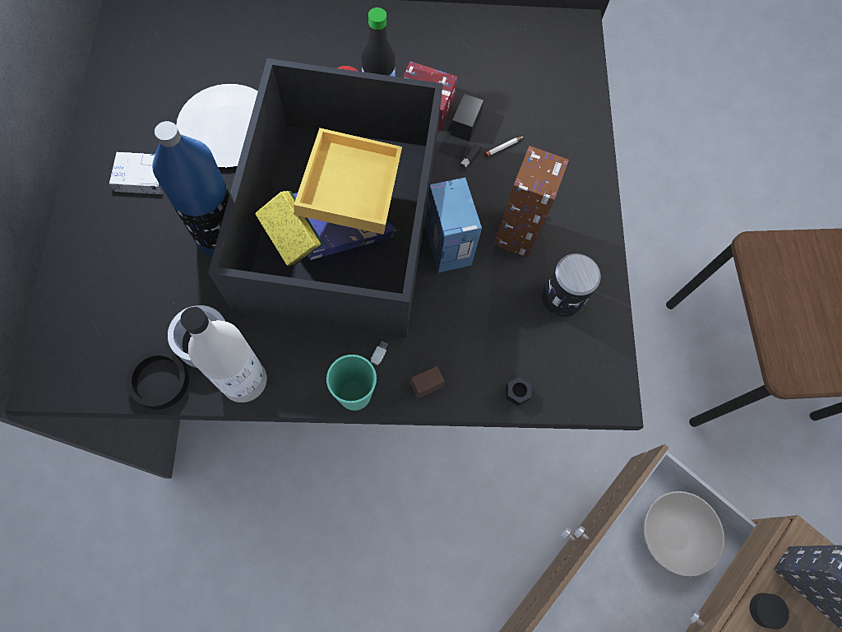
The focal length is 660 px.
larger camera distance the box seen at [466, 117] or the point at [573, 267]:
box seen at [466, 117]
larger camera distance the plug seen at [470, 155] or the point at [655, 341]:
point at [655, 341]
larger camera distance the point at [2, 424] or the point at [46, 90]:
point at [2, 424]
larger camera distance the point at [432, 65] or the point at [357, 154]:
point at [432, 65]
depth reading for the USB stick seen at [379, 353] (m):
1.10
depth at the point at [572, 214] (m):
1.22
